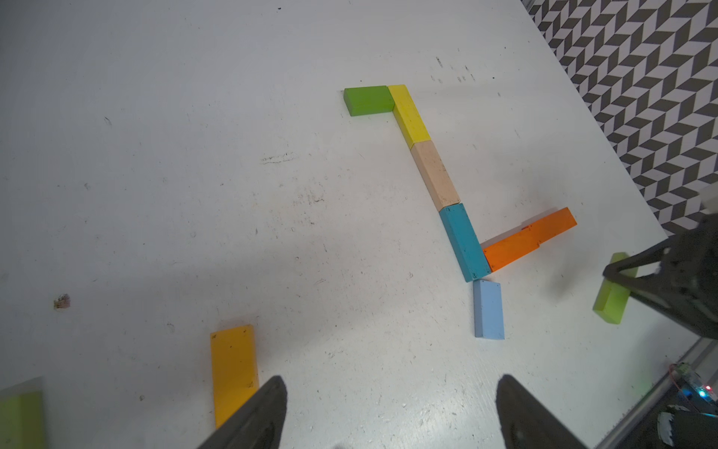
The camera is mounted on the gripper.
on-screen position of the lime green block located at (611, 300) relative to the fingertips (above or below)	above
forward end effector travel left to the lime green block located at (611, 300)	0.14 m
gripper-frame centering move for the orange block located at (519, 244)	right: 0.19 m, down: 0.07 m
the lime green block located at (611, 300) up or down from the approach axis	down
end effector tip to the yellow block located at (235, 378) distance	0.16 m
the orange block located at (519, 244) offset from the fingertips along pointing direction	0.23 m
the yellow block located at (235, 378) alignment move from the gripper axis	left: 0.11 m, down: 0.09 m
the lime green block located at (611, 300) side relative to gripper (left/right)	right
